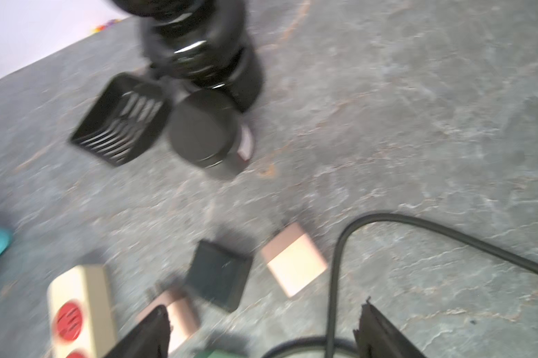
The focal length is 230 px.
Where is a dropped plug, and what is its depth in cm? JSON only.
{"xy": [293, 260], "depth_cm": 20.1}
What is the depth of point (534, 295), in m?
0.177
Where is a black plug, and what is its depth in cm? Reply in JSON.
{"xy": [217, 273], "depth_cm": 21.3}
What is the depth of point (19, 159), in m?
0.364
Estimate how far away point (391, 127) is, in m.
0.233
